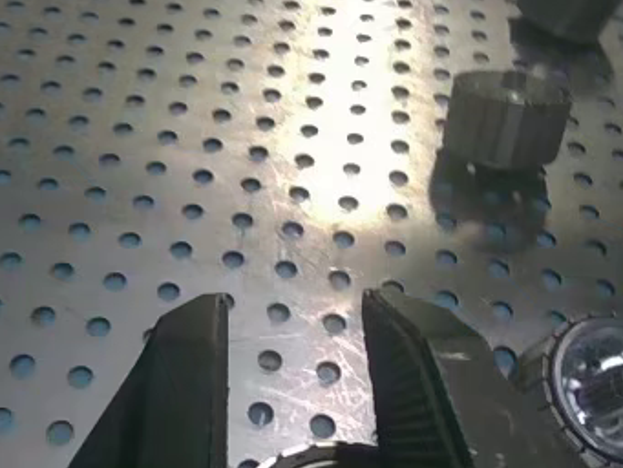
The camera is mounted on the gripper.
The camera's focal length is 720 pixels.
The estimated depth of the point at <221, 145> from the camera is 234 mm.
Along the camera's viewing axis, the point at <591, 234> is 230 mm out.
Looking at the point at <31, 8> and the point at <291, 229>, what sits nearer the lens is the point at <291, 229>.
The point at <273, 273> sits 203 mm from the camera.
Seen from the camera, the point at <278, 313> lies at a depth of 194 mm.
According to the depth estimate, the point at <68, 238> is 199 mm from the camera.
